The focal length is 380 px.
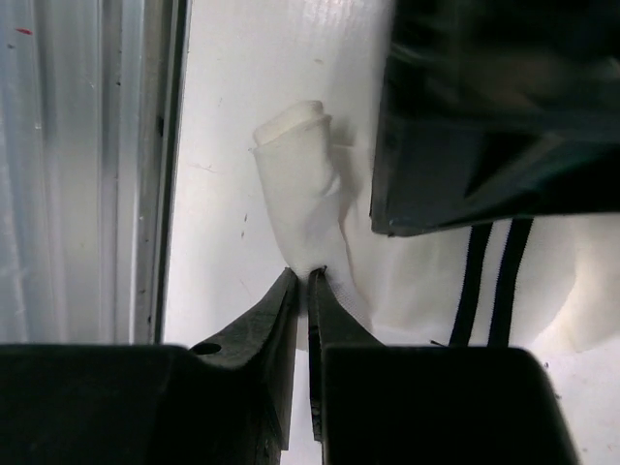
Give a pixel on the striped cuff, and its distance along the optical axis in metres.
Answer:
(494, 272), 0.146 metres

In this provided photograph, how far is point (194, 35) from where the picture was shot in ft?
0.454

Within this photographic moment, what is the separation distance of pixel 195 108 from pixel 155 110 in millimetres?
19

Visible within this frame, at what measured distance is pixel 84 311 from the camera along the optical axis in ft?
0.660

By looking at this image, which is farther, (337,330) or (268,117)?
(268,117)

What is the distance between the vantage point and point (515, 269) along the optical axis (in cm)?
14.3

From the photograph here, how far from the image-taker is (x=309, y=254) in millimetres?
140

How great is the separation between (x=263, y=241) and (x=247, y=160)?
0.115 ft

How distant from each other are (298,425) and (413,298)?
0.106m

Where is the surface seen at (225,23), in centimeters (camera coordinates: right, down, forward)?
(-3.3, -7.4, 13.5)

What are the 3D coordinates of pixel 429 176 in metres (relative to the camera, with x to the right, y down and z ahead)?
(0.024, -0.012, 0.083)

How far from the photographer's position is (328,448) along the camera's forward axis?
29 mm

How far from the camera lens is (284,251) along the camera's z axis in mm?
142

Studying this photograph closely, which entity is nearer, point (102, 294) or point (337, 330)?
point (337, 330)

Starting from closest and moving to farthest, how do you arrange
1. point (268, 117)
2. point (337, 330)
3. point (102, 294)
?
point (337, 330) < point (268, 117) < point (102, 294)

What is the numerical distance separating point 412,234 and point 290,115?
0.179 feet

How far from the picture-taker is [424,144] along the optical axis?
0.242ft

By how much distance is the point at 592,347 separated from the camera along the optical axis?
14.8 centimetres
